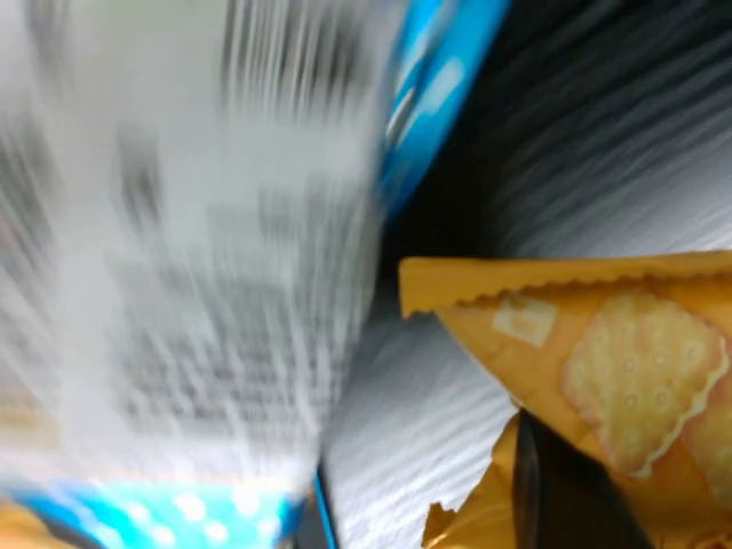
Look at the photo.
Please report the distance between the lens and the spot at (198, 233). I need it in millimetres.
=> 120 millimetres
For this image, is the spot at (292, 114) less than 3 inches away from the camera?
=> no
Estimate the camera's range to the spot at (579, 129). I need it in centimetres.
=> 16.8 centimetres
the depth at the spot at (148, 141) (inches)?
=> 4.5 inches
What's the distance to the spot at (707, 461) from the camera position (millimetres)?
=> 90 millimetres
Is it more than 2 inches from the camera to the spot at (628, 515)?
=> yes
